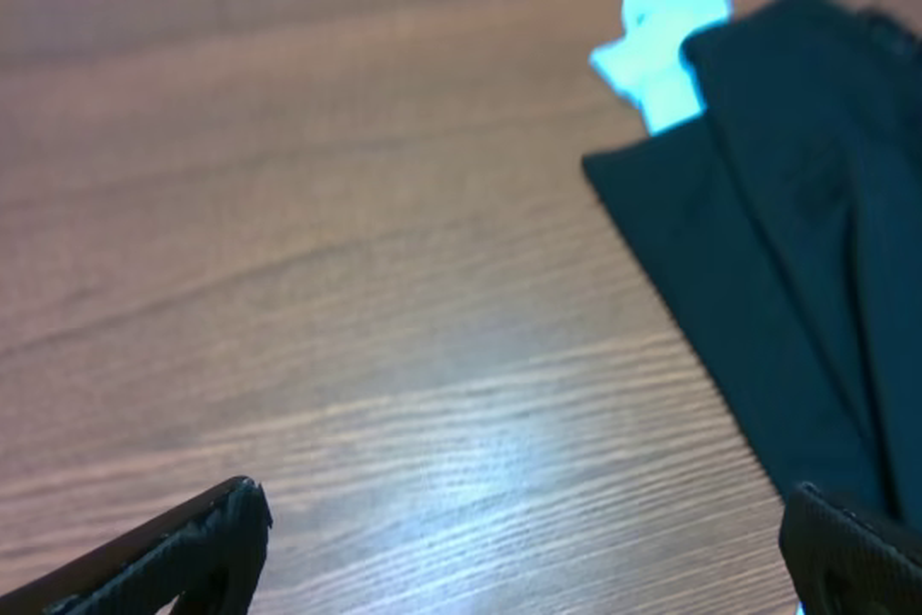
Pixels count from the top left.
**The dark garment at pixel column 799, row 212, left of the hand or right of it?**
right

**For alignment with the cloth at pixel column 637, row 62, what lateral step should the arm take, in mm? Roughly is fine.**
right 92

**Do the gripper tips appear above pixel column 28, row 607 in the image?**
yes

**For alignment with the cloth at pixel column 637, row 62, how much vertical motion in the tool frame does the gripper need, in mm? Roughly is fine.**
up 64

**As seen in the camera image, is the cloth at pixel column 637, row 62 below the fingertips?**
no

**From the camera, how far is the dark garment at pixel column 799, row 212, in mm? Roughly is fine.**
364

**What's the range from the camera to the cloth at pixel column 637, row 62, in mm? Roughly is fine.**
463

